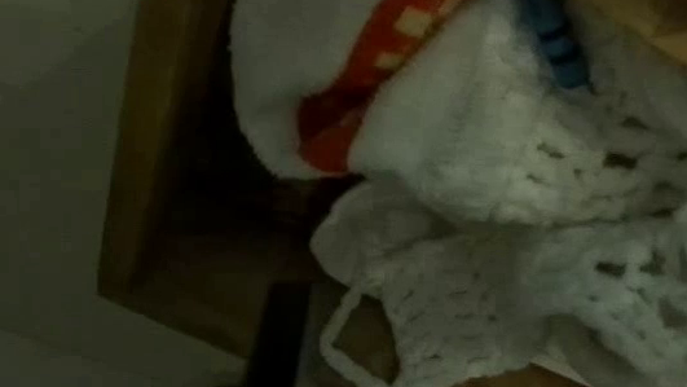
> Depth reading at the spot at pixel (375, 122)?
approx. 0.220 m
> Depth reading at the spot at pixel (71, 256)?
approx. 0.512 m
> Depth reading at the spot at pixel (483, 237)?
approx. 0.285 m
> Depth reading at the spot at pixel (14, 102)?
approx. 0.430 m
